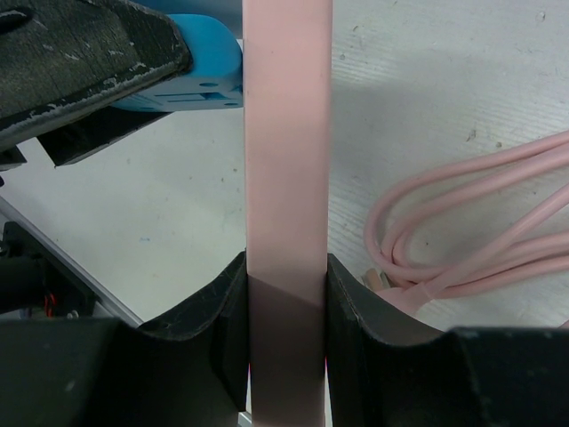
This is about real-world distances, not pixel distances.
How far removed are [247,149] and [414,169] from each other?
5.48 inches

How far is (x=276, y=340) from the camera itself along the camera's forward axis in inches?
4.64

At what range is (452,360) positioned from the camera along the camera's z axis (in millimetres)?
39

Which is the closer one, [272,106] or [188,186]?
[272,106]

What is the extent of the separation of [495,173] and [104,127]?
202 millimetres

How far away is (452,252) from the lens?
0.21 meters

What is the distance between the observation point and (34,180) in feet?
1.46

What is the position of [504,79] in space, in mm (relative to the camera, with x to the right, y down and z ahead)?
(116, -76, 188)

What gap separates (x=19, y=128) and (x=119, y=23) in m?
0.04

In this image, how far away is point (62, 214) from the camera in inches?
16.38

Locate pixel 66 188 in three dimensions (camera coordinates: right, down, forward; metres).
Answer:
(-0.266, -0.036, 0.408)

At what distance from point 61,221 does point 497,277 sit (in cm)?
45.4

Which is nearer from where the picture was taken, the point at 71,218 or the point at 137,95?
the point at 137,95

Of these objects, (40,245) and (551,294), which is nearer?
(551,294)

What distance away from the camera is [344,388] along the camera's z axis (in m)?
0.09

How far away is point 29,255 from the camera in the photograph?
1.390ft

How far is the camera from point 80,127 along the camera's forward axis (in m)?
0.15

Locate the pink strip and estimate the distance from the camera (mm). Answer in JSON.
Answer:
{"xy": [286, 133], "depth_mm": 107}
